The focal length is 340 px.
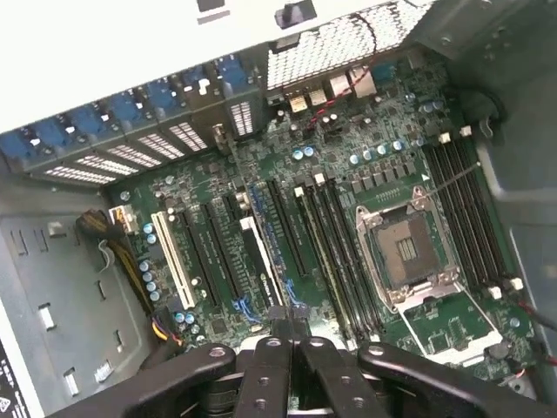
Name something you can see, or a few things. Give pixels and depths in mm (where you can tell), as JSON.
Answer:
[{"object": "green motherboard", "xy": [365, 166], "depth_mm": 307}, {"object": "gpu", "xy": [259, 262]}]

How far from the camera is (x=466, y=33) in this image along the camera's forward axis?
22.9 cm

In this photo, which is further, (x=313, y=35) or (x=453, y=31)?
(x=453, y=31)

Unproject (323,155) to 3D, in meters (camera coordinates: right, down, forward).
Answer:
(0.041, -0.052, 0.307)

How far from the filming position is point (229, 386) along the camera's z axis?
94mm

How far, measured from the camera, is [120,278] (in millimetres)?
277

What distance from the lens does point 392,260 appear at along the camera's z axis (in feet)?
1.006

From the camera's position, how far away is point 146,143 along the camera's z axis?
0.729ft

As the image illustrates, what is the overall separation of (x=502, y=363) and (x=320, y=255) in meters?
0.199

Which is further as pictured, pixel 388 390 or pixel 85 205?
pixel 85 205

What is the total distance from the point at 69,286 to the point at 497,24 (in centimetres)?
31.5

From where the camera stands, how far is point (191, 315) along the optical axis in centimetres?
29.7

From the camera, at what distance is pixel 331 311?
0.307 meters

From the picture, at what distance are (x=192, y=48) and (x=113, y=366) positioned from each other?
8.02 inches

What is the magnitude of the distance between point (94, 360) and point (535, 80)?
339mm

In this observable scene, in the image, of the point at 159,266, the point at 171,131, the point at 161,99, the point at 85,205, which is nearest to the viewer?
the point at 161,99

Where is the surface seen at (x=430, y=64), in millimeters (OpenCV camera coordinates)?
(140, -136, 311)

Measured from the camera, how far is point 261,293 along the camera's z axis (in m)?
0.304
